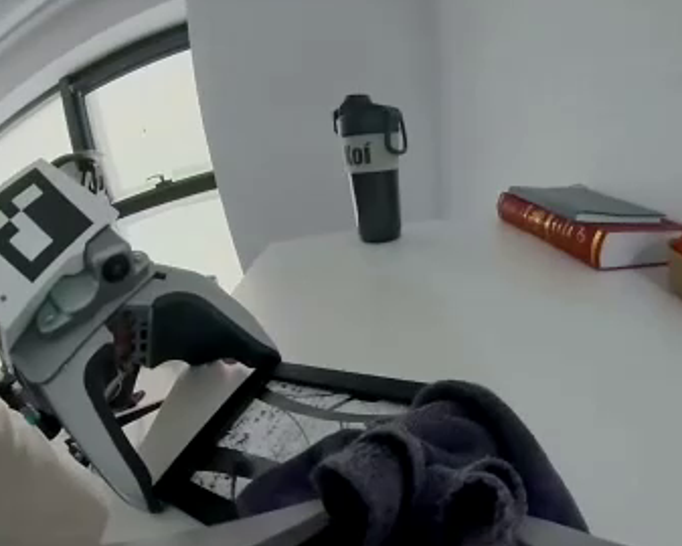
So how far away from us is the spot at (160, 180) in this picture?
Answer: 1809 millimetres.
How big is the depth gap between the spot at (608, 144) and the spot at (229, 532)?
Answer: 348 millimetres.
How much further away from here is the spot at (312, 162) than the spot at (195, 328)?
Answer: 1258 millimetres.
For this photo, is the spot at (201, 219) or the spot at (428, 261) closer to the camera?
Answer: The spot at (428, 261).
